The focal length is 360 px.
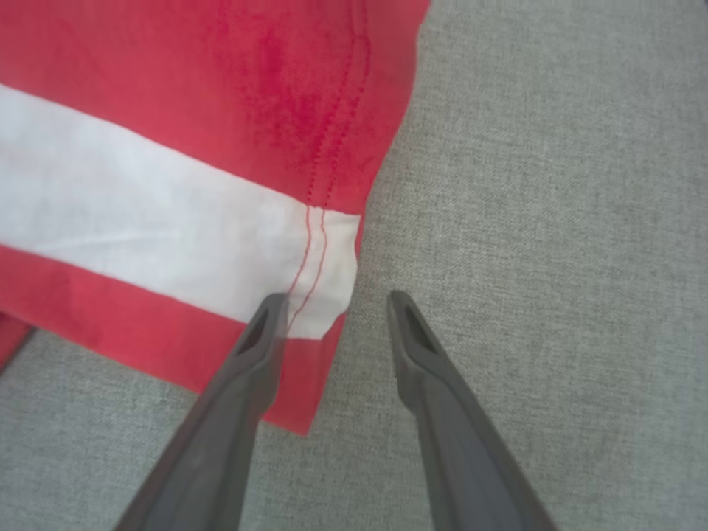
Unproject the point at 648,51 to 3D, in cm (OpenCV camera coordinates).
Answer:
(11.0, -8.0, 13.7)

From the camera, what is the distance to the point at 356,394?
10.7 cm

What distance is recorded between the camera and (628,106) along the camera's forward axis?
130 millimetres

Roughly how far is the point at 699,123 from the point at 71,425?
237 millimetres

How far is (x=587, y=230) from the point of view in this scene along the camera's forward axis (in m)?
0.119

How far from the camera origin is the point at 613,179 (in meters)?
0.124

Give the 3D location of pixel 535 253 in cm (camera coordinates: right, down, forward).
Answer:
(5.8, -0.4, 11.7)

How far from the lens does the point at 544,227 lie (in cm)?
11.9

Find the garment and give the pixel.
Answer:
(98, 110)

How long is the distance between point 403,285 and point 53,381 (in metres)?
0.112

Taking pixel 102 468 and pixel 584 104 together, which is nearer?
pixel 102 468

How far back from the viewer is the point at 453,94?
127 millimetres

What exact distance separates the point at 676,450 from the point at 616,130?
0.109 meters

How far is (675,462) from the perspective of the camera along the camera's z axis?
0.352ft

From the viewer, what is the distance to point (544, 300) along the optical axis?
11.5cm

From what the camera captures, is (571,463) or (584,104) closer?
(571,463)
